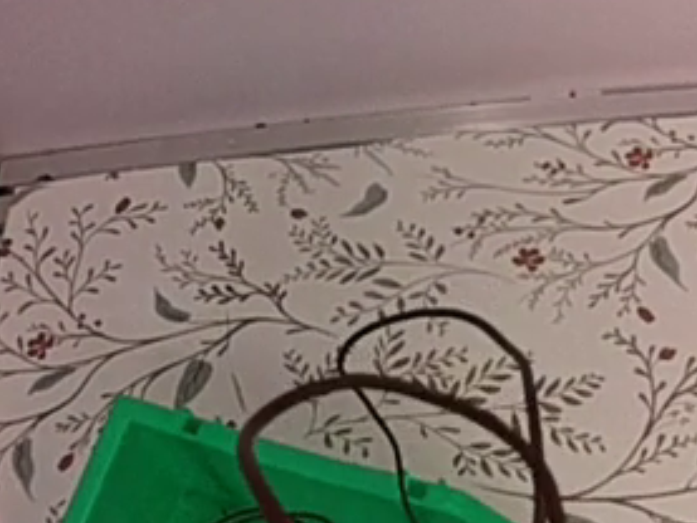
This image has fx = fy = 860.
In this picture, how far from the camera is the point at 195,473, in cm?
Close to 36.0 cm.
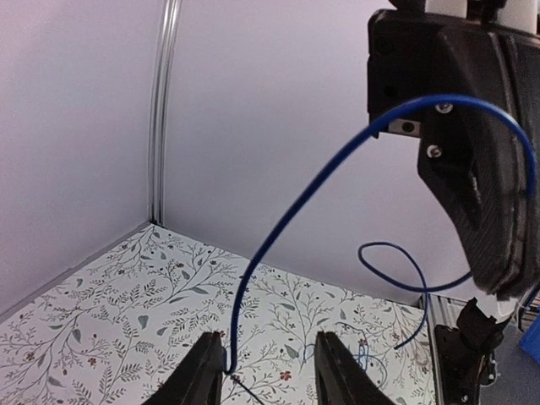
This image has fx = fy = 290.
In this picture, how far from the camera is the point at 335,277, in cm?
Close to 65.8 cm.
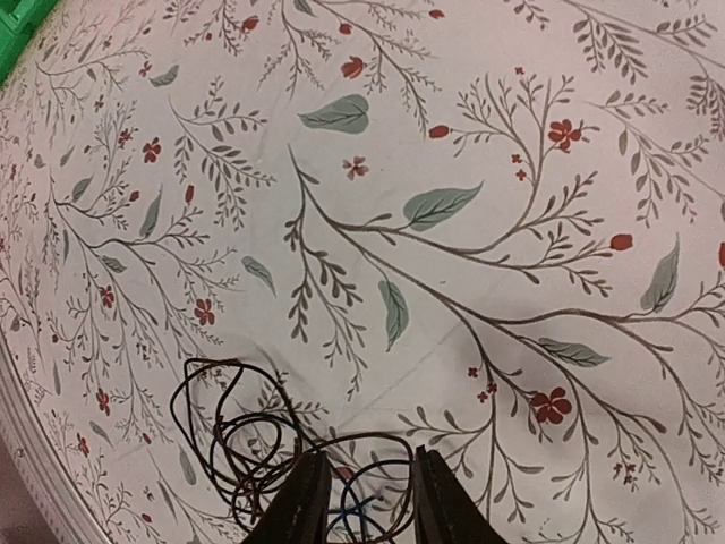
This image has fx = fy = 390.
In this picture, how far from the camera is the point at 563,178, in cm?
Close to 13.2 cm.
